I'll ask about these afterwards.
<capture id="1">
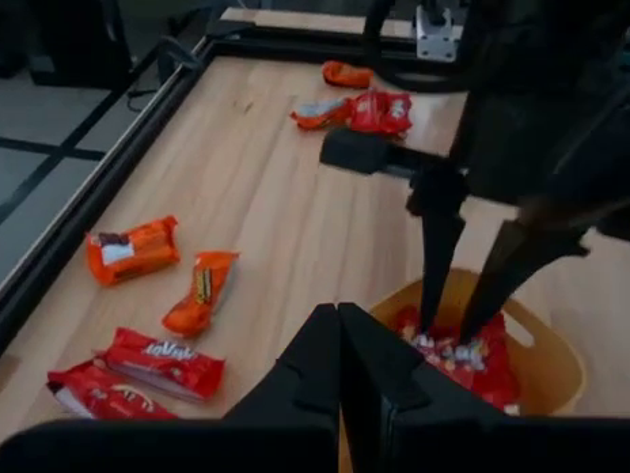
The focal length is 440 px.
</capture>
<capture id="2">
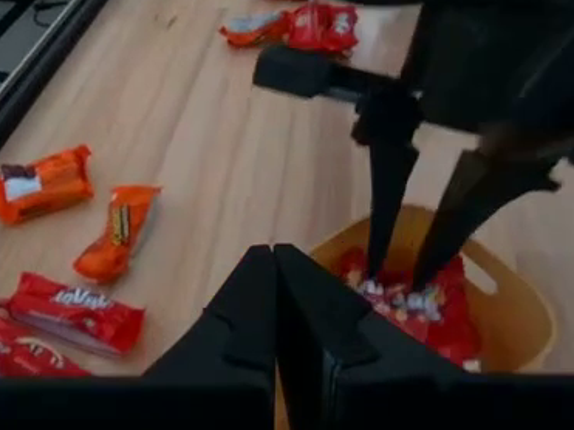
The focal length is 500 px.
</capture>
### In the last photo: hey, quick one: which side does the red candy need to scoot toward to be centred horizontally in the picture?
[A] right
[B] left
A

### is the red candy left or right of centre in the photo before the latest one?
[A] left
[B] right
A

